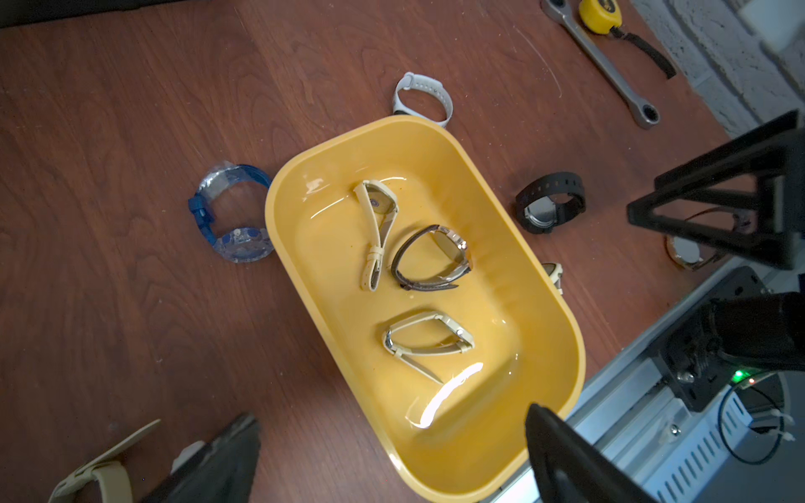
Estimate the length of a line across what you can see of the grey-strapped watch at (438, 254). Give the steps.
True span ≈ 6.3 cm
Endpoints: (409, 290), (456, 233)
Span in the image = √((456 - 409)² + (290 - 233)²) = 74 px
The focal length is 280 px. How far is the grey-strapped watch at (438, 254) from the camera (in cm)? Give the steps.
Depth = focal length × true span / span in the image = 280 × 6.3 / 74 = 23.8 cm
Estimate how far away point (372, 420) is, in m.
0.172
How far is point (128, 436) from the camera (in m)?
0.193
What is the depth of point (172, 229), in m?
0.234
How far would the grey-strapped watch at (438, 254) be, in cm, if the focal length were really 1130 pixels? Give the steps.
Depth = focal length × true span / span in the image = 1130 × 6.3 / 74 = 96.2 cm
